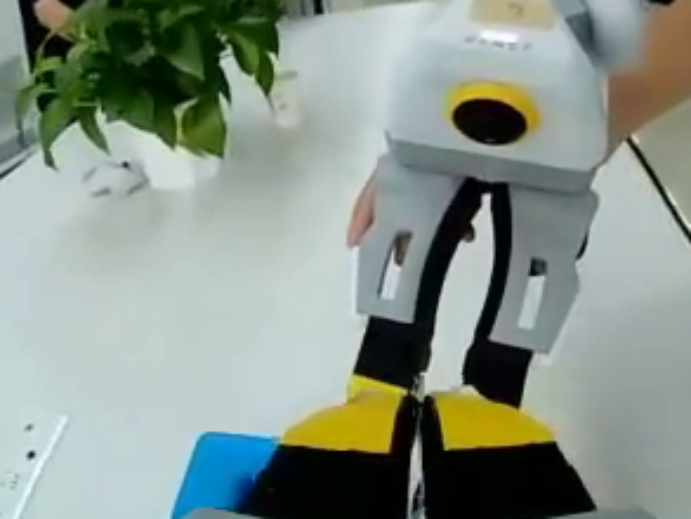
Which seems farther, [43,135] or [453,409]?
[43,135]

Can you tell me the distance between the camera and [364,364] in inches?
6.73

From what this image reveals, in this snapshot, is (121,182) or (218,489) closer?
(218,489)

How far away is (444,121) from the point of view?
14.8 cm

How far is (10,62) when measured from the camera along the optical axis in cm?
187.5

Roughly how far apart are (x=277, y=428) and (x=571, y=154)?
29.2 cm

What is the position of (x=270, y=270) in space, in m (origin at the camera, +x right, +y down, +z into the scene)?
(-0.077, 0.012, 0.508)

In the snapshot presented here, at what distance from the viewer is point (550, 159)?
0.150 meters

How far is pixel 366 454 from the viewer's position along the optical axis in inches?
3.50

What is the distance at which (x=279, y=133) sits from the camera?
0.796 metres

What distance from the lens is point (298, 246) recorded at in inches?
21.04

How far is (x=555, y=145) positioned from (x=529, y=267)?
0.047 m

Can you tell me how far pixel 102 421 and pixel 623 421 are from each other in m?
0.404

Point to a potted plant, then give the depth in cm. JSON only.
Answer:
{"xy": [149, 62], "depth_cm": 51.9}

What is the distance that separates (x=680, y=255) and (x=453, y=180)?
1.135ft

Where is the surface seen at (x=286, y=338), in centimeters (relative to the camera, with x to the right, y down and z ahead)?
(-5.2, 6.9, 42.9)

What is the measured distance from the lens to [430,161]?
0.573 ft

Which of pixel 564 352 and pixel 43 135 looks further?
pixel 43 135
